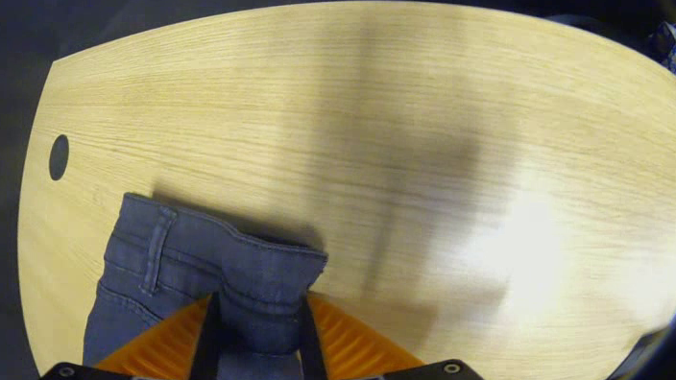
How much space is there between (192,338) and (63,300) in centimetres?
25.4

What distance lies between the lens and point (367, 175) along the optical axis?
5.64 inches

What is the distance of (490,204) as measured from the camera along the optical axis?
12.9cm

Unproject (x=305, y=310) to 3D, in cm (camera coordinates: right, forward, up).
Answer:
(-1.1, 12.7, -6.1)

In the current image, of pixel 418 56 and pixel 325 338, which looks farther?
pixel 418 56

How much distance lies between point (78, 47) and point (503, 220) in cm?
54.1

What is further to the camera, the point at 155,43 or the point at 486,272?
the point at 155,43

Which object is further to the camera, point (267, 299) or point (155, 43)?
point (155, 43)

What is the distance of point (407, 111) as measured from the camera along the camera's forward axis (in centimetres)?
14.1

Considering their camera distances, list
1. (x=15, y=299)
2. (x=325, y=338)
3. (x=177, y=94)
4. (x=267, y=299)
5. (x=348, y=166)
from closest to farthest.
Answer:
(x=325, y=338) < (x=267, y=299) < (x=348, y=166) < (x=177, y=94) < (x=15, y=299)

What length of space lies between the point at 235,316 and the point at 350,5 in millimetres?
198

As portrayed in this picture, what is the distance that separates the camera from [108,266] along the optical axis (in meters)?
0.153

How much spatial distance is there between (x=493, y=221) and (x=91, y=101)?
32.7cm

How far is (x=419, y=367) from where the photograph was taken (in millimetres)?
77

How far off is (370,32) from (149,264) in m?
0.196

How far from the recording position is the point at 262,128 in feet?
0.519

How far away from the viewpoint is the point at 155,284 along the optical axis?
146mm

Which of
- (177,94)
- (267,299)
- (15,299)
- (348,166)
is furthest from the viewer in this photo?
(15,299)

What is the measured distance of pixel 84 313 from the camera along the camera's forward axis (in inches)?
7.46

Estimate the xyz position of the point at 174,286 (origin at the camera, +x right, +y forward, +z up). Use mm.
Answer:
(-88, 145, -63)

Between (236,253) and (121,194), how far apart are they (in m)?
0.128

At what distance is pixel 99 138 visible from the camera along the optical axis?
19.5 cm

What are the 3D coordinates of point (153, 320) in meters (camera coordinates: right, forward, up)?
(-0.103, 0.142, -0.091)
